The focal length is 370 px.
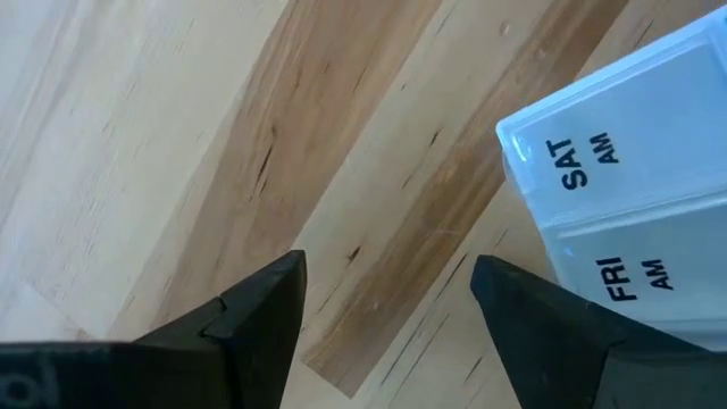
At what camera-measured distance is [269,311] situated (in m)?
0.074

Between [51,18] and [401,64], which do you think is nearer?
[401,64]

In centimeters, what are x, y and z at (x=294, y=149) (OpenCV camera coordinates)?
(-2.4, -2.0, 12.4)

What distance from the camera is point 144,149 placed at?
0.136 metres

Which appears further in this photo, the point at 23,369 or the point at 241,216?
the point at 241,216

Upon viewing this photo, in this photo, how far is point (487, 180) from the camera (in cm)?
11.1

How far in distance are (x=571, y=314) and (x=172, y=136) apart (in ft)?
0.443

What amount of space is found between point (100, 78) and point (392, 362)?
5.88 inches

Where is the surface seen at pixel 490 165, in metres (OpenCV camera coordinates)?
(0.037, -0.013, 0.111)

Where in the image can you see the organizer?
(636,193)

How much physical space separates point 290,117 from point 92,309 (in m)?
0.111

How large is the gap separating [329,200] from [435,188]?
1.36 inches

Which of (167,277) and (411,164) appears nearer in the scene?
(411,164)

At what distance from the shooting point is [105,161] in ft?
0.458

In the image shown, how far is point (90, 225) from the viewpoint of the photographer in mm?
142

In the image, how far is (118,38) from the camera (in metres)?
0.136

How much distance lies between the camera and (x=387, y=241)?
11.9 cm

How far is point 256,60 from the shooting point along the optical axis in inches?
4.92
